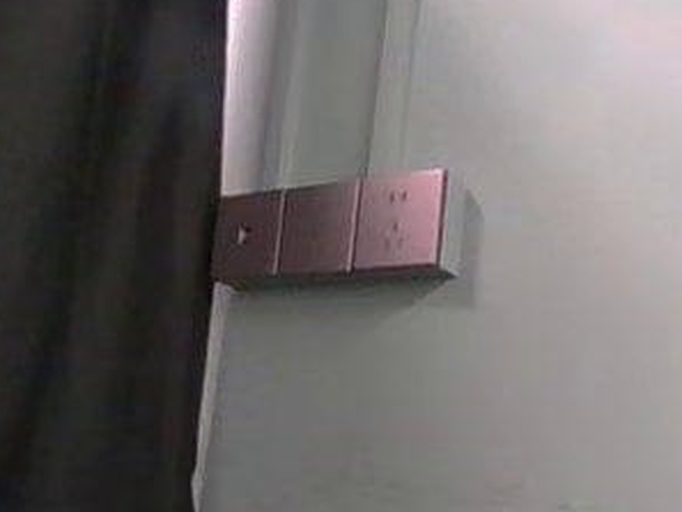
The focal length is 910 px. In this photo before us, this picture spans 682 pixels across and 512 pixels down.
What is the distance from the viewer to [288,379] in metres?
0.858

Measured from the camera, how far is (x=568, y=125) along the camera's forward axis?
75.6cm

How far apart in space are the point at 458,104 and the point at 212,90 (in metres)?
0.270

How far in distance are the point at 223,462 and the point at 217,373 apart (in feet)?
0.296

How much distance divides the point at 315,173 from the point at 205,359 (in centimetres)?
21.3

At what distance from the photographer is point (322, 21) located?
0.947 metres

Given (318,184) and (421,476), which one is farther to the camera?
(318,184)

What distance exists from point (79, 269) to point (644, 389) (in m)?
0.512

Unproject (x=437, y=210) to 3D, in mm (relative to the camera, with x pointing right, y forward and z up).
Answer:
(80, 760, 37)

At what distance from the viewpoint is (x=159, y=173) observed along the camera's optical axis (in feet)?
2.956

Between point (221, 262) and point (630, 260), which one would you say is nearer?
point (630, 260)

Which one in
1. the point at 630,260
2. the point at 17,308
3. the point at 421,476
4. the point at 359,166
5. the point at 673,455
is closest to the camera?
the point at 673,455

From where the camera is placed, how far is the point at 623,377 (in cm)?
67.4

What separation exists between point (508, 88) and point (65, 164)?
0.405 meters

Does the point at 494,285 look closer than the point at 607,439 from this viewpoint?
No

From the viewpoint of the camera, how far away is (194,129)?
92.9cm

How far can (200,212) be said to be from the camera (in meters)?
0.905

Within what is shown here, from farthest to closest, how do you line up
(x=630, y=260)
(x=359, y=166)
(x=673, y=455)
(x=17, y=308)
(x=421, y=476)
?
(x=359, y=166) > (x=17, y=308) > (x=421, y=476) > (x=630, y=260) > (x=673, y=455)

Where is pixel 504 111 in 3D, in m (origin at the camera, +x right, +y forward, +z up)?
(0.141, 0.795, 0.123)

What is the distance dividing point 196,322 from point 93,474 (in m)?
0.175

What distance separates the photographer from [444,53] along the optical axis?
0.849 metres

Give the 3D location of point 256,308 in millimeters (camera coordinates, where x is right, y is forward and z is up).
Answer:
(-84, 901, -54)

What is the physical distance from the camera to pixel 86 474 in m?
0.822
